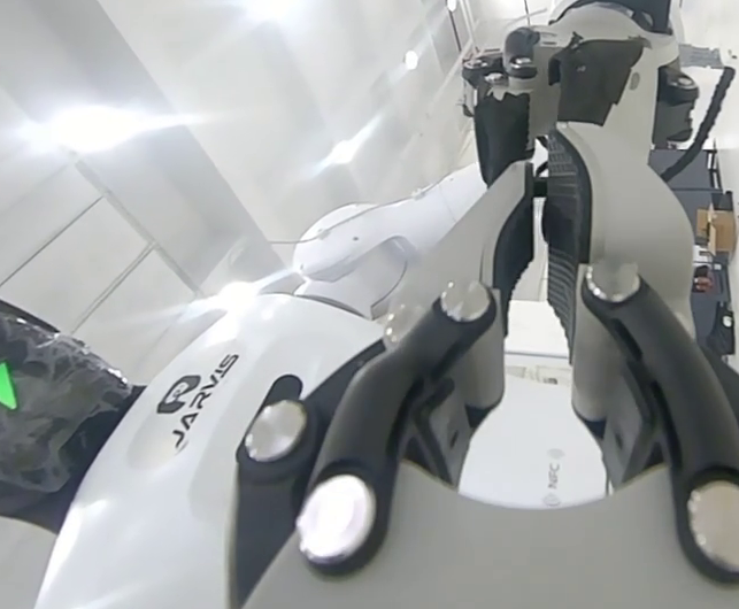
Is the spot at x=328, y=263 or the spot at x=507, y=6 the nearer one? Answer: The spot at x=328, y=263 is in front.
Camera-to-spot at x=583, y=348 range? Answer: Estimated at 88 millimetres.
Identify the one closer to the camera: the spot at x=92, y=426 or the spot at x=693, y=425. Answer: The closer one is the spot at x=693, y=425.
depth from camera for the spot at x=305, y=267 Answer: Approximately 662 millimetres.
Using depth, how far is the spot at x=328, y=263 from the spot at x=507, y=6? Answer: Close to 7040 millimetres.
